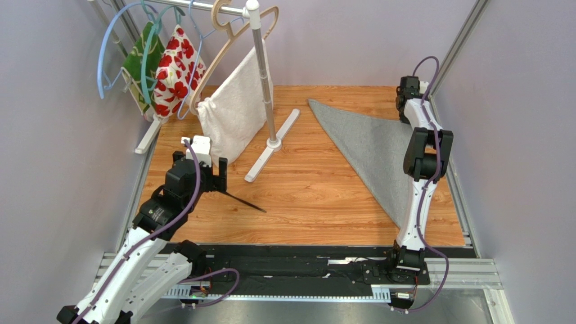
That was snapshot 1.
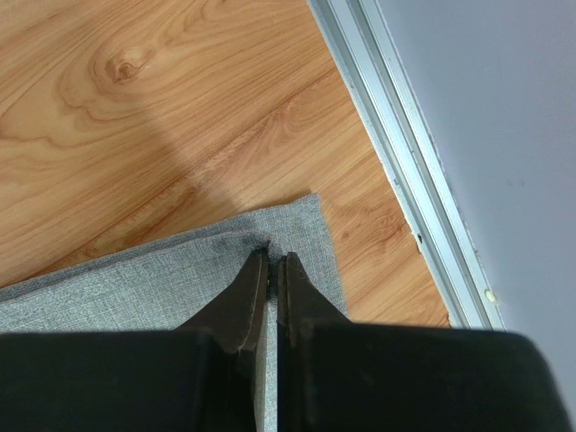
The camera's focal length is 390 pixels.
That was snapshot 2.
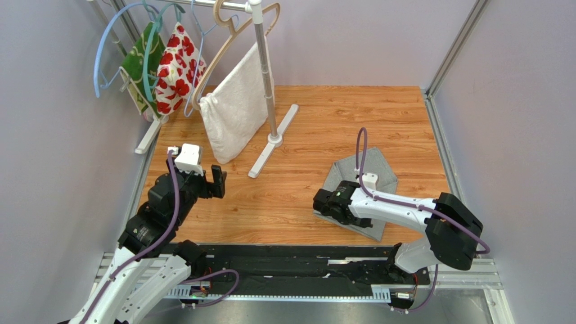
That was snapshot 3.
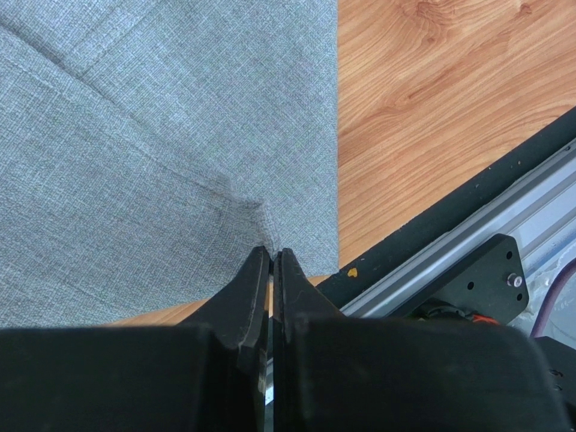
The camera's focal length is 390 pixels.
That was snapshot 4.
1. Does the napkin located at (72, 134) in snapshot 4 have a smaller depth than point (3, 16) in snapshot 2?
no
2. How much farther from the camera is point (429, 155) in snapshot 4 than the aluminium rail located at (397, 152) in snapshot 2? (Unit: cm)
3.5 cm
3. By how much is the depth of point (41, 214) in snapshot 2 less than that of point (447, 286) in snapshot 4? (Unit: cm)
12.7 cm
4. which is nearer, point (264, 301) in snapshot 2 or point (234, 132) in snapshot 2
point (264, 301) in snapshot 2
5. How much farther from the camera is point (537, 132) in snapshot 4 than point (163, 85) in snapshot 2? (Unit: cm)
14.4 cm
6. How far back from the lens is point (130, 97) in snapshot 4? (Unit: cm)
17.3 cm
